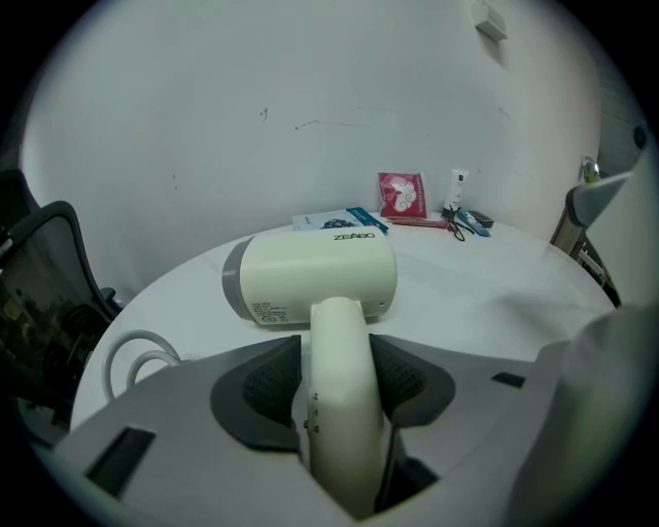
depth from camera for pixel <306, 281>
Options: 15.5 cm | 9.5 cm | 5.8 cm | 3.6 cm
9.5 cm
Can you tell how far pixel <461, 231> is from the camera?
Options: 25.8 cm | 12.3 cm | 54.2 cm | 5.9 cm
25.8 cm
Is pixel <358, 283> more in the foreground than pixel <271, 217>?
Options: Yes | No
Yes
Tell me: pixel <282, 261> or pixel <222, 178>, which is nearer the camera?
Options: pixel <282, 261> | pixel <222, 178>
pixel <282, 261>
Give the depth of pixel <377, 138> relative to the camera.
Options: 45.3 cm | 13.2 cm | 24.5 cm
24.5 cm
